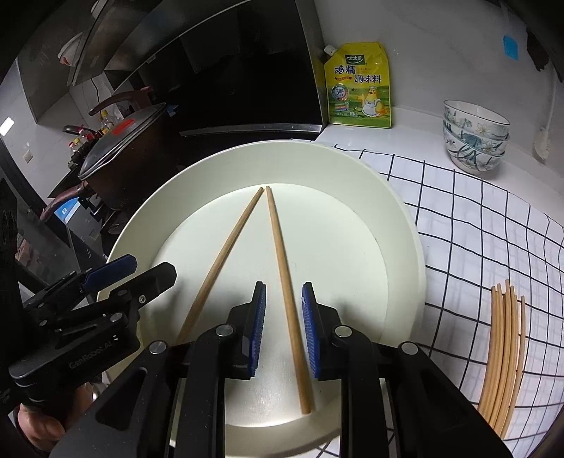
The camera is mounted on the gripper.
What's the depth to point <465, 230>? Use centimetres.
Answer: Depth: 19.0 centimetres.
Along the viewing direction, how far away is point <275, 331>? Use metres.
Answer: It's roughly 0.164 metres from the lens.
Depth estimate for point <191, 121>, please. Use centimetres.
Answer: Estimated at 53.0 centimetres.
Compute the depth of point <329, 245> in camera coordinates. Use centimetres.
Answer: The depth is 19.9 centimetres.
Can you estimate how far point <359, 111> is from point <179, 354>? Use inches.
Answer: Close to 17.3 inches.
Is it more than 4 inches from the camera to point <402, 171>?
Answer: yes
